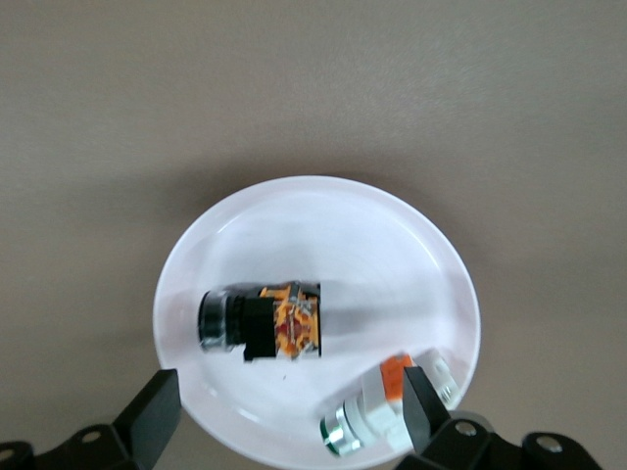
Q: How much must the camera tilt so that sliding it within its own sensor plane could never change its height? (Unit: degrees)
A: 14
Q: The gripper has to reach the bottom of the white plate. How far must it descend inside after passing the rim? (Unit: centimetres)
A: 1.4
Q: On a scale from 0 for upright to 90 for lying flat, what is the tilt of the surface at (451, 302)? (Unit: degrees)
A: 68
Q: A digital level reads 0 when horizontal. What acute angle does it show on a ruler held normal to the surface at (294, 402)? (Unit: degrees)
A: 87
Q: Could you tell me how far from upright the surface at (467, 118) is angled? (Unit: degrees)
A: 90
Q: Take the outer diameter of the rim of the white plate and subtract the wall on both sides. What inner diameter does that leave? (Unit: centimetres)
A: 17.7
